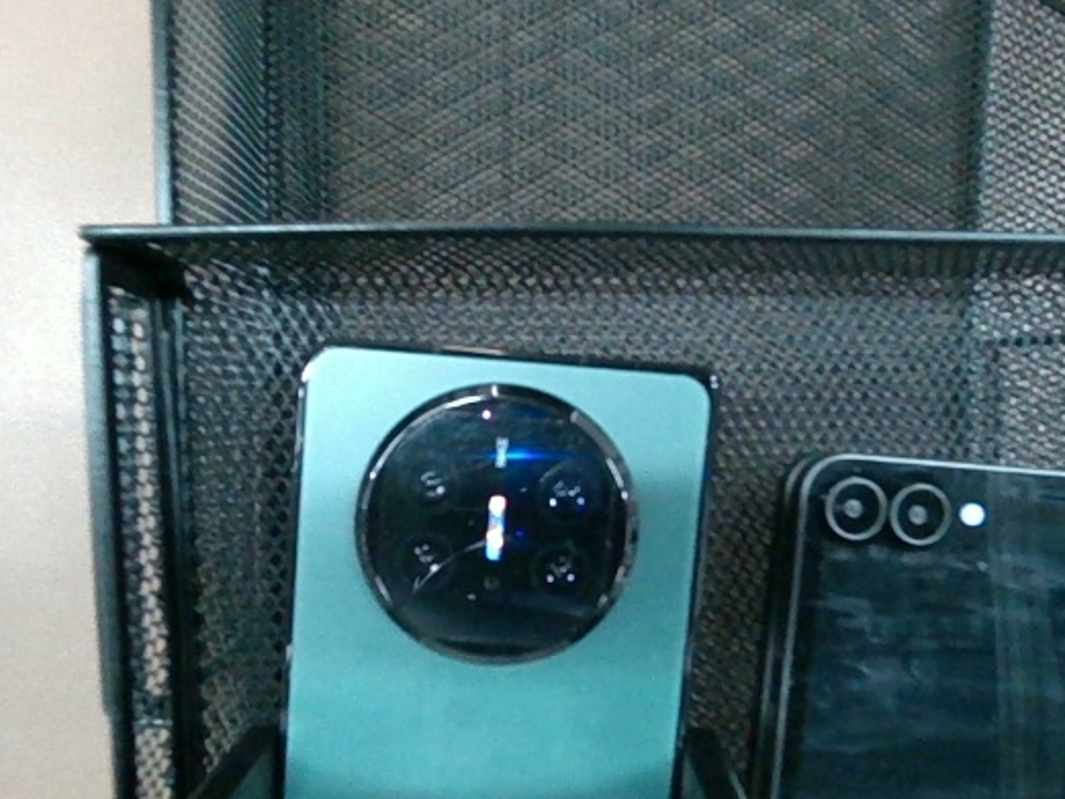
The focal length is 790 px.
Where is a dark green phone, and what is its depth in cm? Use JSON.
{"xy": [491, 714], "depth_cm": 13.7}
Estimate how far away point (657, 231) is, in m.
0.131
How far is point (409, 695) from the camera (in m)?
0.136
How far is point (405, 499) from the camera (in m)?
0.129
